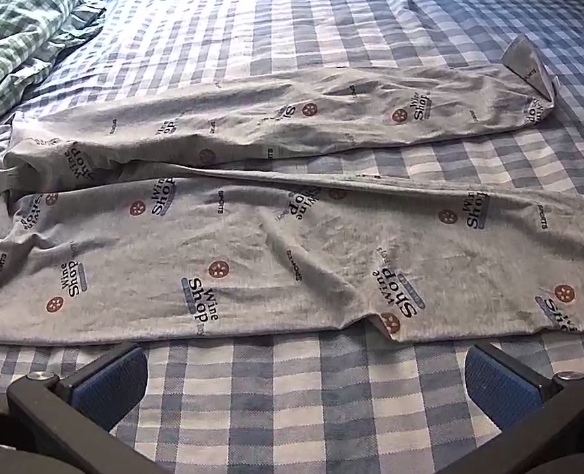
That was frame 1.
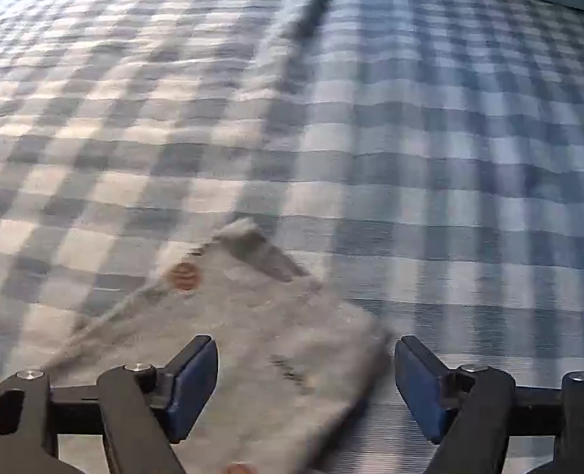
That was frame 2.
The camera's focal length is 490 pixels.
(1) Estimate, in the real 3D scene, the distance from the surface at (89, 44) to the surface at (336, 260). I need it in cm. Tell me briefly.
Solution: Best guess: 33.2cm.
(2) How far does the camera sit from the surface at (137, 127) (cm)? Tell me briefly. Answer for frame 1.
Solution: Somewhere near 54.6cm.
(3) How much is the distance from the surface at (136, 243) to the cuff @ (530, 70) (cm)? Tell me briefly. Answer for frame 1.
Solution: I'd say 46.3cm.
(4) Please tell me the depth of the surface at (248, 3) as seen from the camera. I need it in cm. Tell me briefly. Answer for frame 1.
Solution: That's 79.3cm.
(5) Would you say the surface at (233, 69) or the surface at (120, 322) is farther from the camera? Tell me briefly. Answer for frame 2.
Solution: Probably the surface at (233, 69).
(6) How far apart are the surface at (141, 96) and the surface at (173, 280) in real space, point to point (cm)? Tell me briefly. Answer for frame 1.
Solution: I'd say 30.8cm.
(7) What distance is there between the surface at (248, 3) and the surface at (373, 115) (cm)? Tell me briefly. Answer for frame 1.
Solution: 43.6cm
